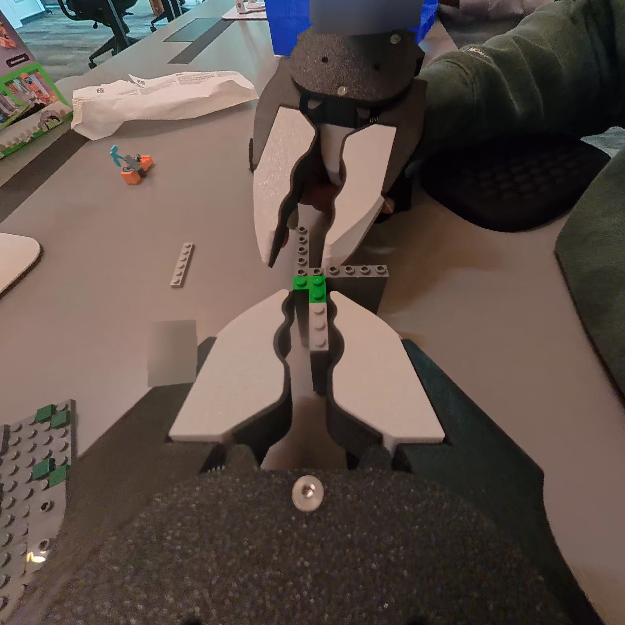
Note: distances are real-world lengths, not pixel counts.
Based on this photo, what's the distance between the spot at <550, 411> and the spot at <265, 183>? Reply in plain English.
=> Taking depth into account, the spot at <550, 411> and the spot at <265, 183> are 212 millimeters apart.
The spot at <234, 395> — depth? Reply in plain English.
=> Along the camera's viewing axis, the spot at <234, 395> is 72 millimeters out.
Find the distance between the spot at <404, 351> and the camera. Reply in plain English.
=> The range from the camera to the spot at <404, 351> is 89 millimeters.
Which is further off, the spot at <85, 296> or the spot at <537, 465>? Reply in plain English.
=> Of the spot at <85, 296> and the spot at <537, 465>, the one with the larger depth is the spot at <85, 296>.
